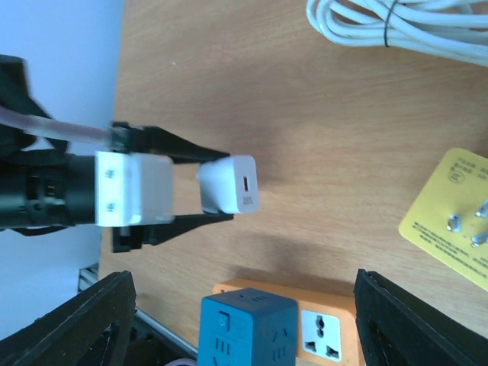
Looking down from my wrist, is the white plug at (227, 179) off to my left? Write 1 for yes and 0 for no.
Answer:
1
What distance separates the white plug at (227, 179) from the camera?
Answer:
around 257 mm
